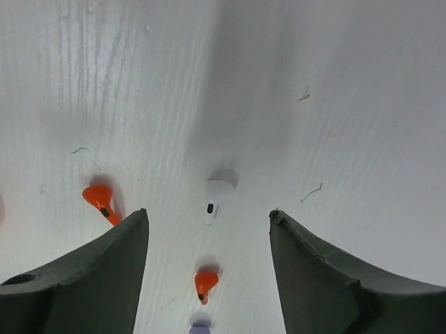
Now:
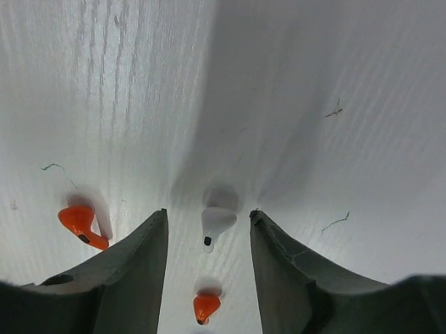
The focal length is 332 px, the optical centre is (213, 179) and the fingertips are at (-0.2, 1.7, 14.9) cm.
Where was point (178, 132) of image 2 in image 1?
[187, 116]
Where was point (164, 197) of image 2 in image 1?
[173, 175]
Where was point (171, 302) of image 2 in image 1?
[173, 283]
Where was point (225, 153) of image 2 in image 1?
[223, 133]
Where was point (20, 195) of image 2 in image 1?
[48, 179]
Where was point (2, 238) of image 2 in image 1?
[25, 222]
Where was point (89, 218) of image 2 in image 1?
[109, 195]
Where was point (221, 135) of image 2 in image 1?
[220, 118]
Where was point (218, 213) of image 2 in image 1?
[218, 186]
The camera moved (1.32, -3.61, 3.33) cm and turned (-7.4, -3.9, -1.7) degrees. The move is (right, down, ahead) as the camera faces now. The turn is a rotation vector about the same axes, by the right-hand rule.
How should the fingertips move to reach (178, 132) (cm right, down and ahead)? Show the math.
Match in image 1: (187, 116)
Lens distortion: small
Corrected for the turn = (187, 116) rotated by (7.4, 3.9, 1.7) degrees = (212, 70)
Parallax in y = 70 - 132 = -62 px
Pixels from centre = 70 - 179 = -109 px
Depth = (focal length × move down - pixels from centre × move ahead) / parallax = (332 × (-3.61) - (-109) × 3.33) / (-62) = (-1198.52 - (-362.97)) / (-62) = -835.55 / (-62) = 13.5 cm
Right of the camera = (x - centre x) × depth / focal length = (178 - 213) × 13.5 / 332 = -1.4 cm
Down from the camera = (y - centre y) × depth / focal length = (132 - 179) × 13.5 / 332 = -1.9 cm
Offset = (right, down, depth) - fingertips = (-1.4, -1.9, 13.5) - (-0.2, 1.7, 14.9) = (-1.2, -3.6, -1.4) cm
Is that point where the fingertips would close? no
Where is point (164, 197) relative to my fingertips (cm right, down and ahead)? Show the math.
Match in image 1: (173, 175)
Lens distortion: small
Corrected for the turn = (173, 175) rotated by (7.4, 3.9, 1.7) degrees = (196, 131)
Parallax in y = 131 - 197 = -66 px
Pixels from centre = 131 - 179 = -48 px
Depth = (focal length × move down - pixels from centre × move ahead) / parallax = (332 × (-3.61) - (-48) × 3.33) / (-66) = (-1198.52 - (-159.84)) / (-66) = -1038.68 / (-66) = 15.7 cm
Right of the camera = (x - centre x) × depth / focal length = (164 - 213) × 15.7 / 332 = -2.3 cm
Down from the camera = (y - centre y) × depth / focal length = (197 - 179) × 15.7 / 332 = 0.9 cm
Offset = (right, down, depth) - fingertips = (-2.3, 0.9, 15.7) - (-0.2, 1.7, 14.9) = (-2.1, -0.8, 0.8) cm
Is that point where the fingertips would close? maybe
